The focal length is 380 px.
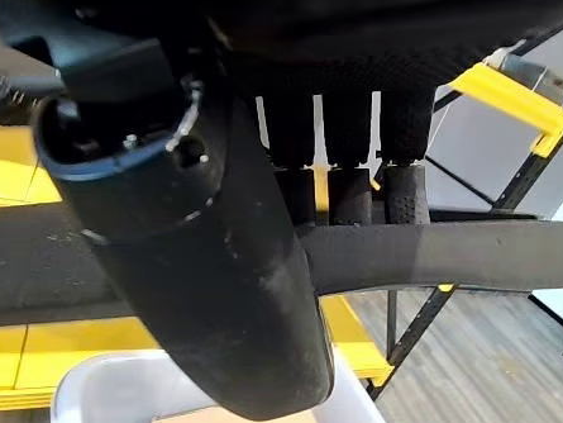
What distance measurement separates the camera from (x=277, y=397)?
3.65 inches

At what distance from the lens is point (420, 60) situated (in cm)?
6.5

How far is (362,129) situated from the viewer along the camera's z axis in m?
0.11

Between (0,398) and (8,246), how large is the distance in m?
0.74

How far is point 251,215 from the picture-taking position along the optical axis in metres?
0.07

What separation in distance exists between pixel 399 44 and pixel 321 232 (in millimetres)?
56

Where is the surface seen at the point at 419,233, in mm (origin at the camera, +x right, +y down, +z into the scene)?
(37, 6, 99)

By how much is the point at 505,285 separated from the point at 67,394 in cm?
51.1

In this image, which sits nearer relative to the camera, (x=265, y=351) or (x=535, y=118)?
(x=265, y=351)

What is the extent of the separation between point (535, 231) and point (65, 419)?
0.51m

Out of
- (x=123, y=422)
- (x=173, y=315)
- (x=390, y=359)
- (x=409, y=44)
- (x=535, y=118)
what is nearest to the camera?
(x=409, y=44)

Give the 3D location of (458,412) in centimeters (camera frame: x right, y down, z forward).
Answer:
(64.3, 72.9, 131.0)

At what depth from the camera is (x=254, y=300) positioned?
7.2 cm

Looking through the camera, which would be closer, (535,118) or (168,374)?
(168,374)

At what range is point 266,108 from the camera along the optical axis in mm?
105

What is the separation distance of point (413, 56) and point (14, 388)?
83.0 centimetres

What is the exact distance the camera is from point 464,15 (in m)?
0.05

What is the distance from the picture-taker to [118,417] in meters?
0.50

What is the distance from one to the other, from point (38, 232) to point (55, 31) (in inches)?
2.63

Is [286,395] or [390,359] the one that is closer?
[286,395]

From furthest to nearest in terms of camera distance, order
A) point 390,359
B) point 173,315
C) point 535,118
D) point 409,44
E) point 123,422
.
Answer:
point 390,359
point 535,118
point 123,422
point 173,315
point 409,44

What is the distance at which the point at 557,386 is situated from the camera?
1.66 m

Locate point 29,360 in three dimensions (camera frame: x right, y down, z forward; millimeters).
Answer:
(-457, 272, 725)
